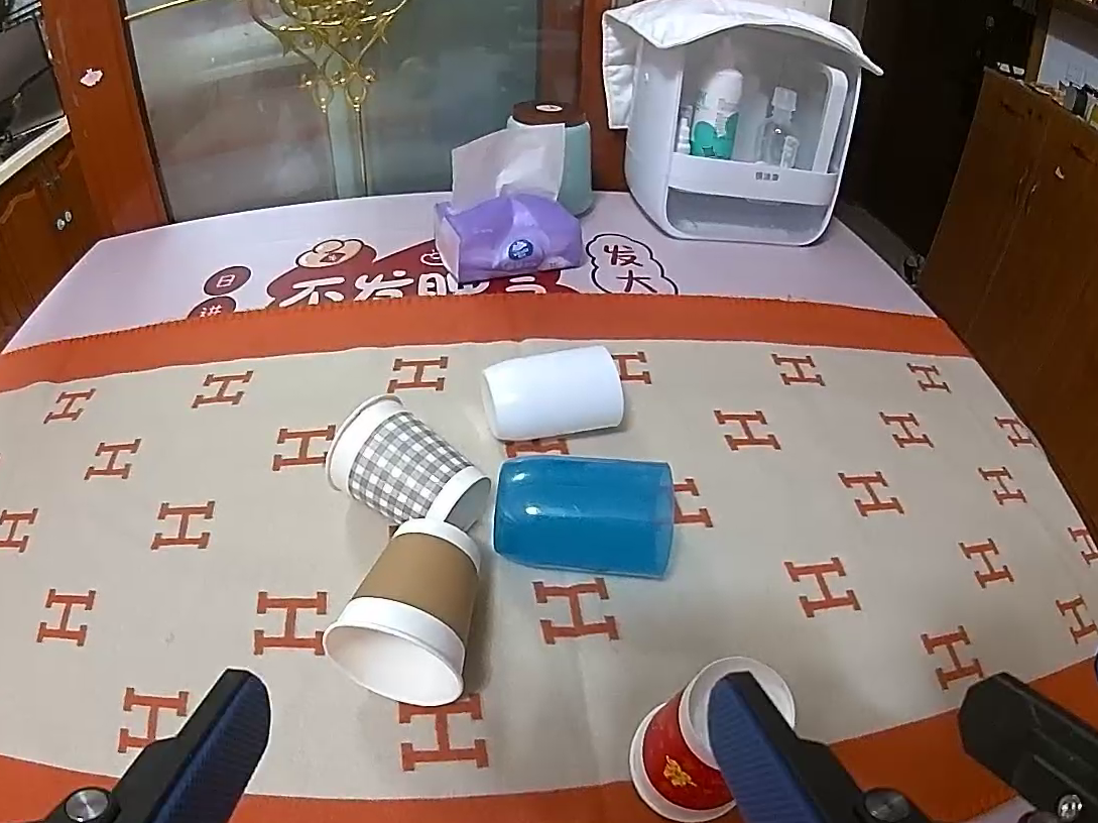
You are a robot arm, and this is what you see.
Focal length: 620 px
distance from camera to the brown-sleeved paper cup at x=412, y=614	29.9 centimetres
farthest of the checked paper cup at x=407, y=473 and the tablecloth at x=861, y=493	the tablecloth
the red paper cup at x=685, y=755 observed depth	25.3 centimetres
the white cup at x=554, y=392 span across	6.2 centimetres
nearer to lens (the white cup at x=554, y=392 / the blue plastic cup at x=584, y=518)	the blue plastic cup
